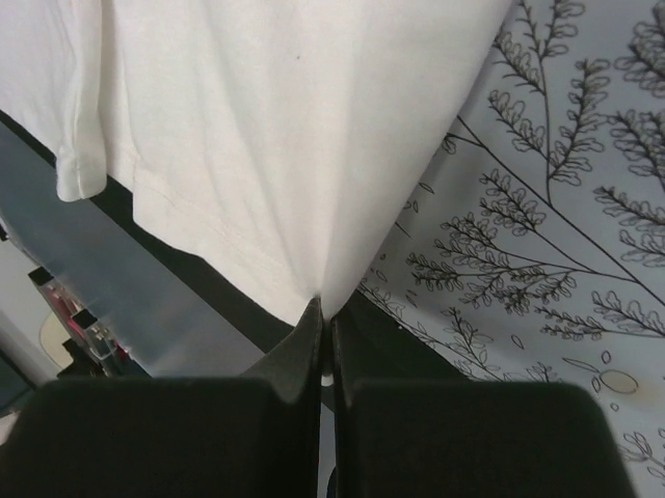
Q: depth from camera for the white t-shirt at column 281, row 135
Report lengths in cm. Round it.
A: 12 cm
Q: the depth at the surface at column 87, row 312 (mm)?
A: 639 mm
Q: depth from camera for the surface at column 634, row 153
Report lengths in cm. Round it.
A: 8 cm
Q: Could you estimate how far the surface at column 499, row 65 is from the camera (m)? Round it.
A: 0.09 m
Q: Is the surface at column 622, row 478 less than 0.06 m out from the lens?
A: yes
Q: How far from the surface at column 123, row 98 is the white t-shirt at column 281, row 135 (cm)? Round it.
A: 9 cm
